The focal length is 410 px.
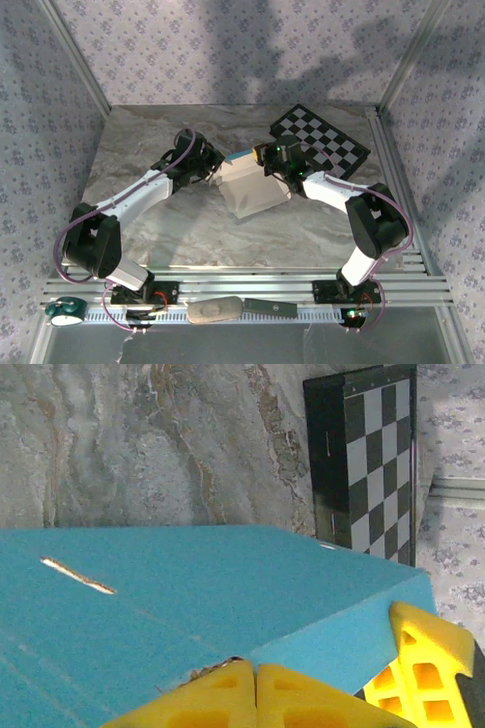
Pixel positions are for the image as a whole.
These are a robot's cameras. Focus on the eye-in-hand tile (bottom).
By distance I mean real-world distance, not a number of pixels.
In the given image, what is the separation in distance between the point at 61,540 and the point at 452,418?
60.6 cm

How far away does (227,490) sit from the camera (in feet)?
1.033

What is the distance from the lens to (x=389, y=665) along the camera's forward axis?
17.4 centimetres

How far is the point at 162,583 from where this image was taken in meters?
0.147

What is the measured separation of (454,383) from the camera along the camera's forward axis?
0.528m

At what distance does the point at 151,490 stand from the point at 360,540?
24.2cm

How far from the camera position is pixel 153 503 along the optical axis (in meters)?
0.263

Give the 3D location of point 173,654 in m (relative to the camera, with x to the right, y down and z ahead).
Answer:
(-0.017, 0.027, 0.101)

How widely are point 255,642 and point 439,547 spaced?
2.447 ft

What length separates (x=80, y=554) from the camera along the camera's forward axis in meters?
0.165

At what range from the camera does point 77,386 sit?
213mm

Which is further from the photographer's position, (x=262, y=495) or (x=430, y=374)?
(x=430, y=374)

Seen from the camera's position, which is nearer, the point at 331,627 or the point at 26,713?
the point at 26,713

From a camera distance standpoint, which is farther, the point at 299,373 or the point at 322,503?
the point at 322,503

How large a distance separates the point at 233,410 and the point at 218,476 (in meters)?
0.052

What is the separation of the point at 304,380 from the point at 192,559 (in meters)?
0.256

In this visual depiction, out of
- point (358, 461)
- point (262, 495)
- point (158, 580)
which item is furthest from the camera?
point (358, 461)

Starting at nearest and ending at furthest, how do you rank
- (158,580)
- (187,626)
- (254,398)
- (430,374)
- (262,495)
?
(187,626) < (158,580) < (254,398) < (262,495) < (430,374)

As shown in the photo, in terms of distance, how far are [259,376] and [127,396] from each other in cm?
12.7

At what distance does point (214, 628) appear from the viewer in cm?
11.6

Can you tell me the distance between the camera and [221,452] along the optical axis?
30.3cm

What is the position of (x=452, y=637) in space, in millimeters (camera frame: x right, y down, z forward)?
(88, 38, 171)

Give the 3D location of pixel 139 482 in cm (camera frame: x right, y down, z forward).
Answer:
(-6.4, -3.9, 25.2)
